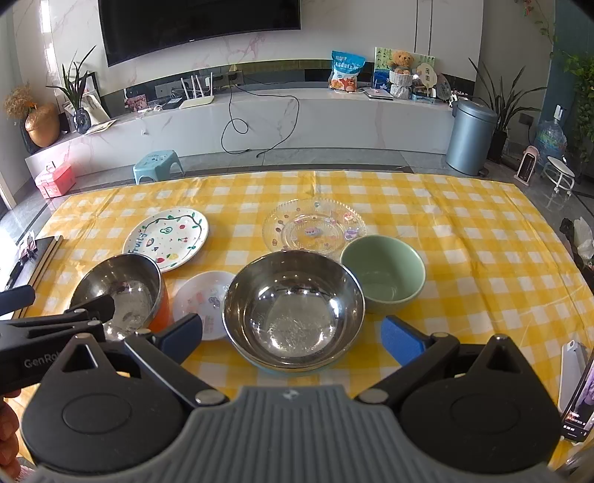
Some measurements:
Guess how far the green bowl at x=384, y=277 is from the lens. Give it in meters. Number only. 0.327
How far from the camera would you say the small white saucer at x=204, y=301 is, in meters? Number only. 0.325
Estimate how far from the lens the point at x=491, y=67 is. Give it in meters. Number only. 1.195
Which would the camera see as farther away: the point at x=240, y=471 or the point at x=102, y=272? point at x=102, y=272
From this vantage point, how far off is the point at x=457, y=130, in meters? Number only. 1.249
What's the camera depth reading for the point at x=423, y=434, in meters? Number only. 0.042
